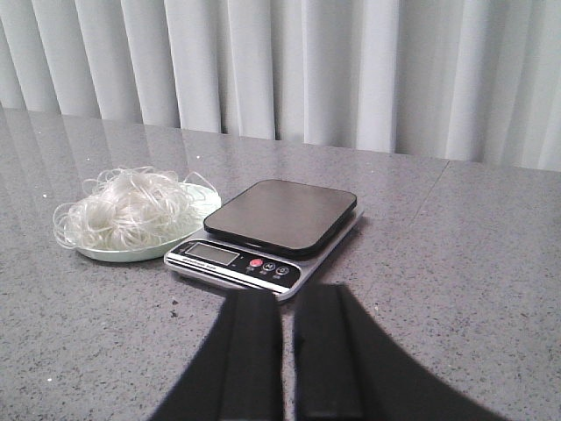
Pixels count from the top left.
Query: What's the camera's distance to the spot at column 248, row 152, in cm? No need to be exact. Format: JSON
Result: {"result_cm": 80}
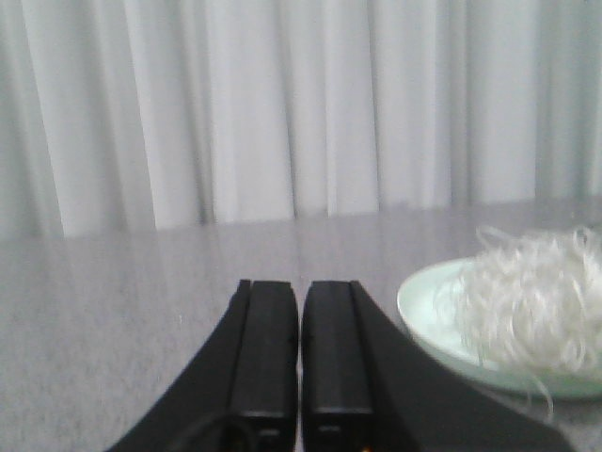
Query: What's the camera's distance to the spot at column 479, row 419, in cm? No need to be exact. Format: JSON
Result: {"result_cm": 6}
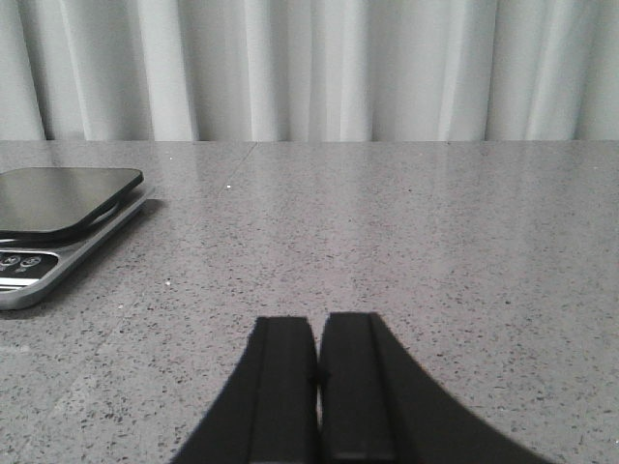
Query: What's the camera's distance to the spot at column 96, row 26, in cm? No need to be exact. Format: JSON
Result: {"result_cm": 68}
